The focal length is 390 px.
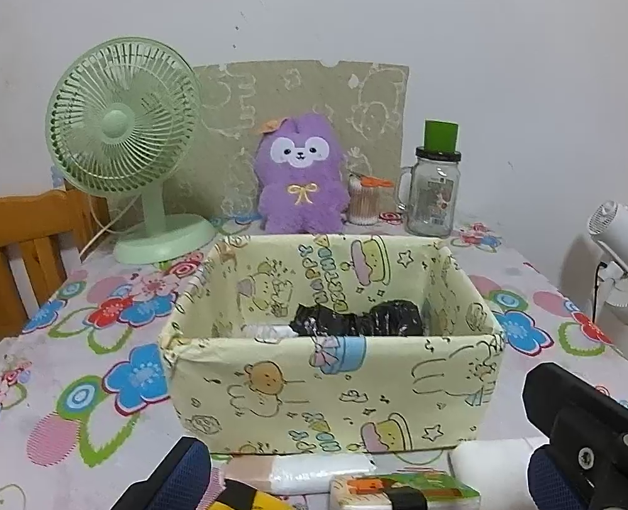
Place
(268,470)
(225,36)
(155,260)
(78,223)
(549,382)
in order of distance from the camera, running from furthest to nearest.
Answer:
(78,223)
(225,36)
(155,260)
(268,470)
(549,382)

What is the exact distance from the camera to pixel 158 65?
40.8 cm

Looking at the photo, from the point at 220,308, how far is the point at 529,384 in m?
0.242

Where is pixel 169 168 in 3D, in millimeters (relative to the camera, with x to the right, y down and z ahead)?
(-193, -122, 485)

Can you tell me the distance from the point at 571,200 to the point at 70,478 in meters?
0.960

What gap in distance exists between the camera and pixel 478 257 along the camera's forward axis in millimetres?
528

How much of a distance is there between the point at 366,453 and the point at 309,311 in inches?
5.06

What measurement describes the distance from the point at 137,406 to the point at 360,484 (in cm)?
19.9

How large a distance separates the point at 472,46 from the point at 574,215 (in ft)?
1.468

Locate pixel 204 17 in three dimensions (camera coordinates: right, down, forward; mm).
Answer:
(-199, -418, 562)

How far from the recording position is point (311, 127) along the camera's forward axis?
617 millimetres

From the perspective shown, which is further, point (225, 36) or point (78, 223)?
point (78, 223)

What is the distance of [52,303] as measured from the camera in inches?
17.33

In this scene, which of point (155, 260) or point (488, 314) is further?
point (155, 260)

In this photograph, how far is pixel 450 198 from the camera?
571mm

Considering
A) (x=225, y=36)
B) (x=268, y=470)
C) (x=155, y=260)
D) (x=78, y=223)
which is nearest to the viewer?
(x=268, y=470)

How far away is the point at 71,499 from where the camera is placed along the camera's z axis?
189 millimetres

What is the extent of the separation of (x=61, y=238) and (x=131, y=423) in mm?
589

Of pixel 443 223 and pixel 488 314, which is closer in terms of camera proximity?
pixel 488 314

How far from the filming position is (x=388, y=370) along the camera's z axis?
193 millimetres

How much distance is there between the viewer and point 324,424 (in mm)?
211

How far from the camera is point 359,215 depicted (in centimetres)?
64.3

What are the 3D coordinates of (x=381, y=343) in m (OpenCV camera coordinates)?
(0.034, 0.044, 0.188)
